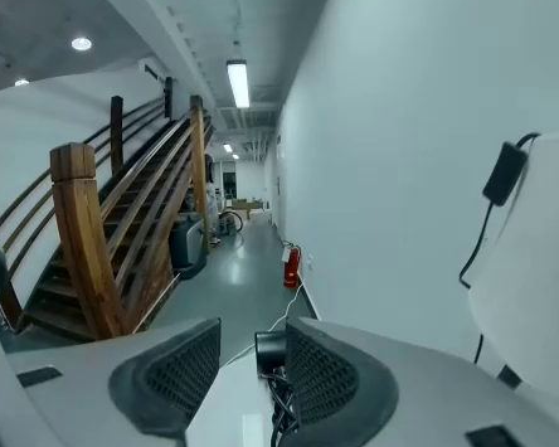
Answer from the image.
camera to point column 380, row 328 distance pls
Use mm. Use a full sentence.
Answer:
Looking through the camera, point column 380, row 328 is about 620 millimeters away.
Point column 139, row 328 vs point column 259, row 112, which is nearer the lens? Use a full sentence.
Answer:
Weighing point column 139, row 328 against point column 259, row 112 for camera distance, the nearer is point column 139, row 328.
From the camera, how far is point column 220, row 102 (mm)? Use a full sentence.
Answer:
The range from the camera to point column 220, row 102 is 2735 millimeters.
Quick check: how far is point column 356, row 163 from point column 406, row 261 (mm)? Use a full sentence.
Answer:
The distance of point column 356, row 163 from point column 406, row 261 is about 467 millimeters.
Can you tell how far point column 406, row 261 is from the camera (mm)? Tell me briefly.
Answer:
The scene depth at point column 406, row 261 is 526 millimeters.
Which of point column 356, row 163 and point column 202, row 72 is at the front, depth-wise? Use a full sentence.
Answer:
Of point column 356, row 163 and point column 202, row 72, the one in front from the camera's view is point column 356, row 163.
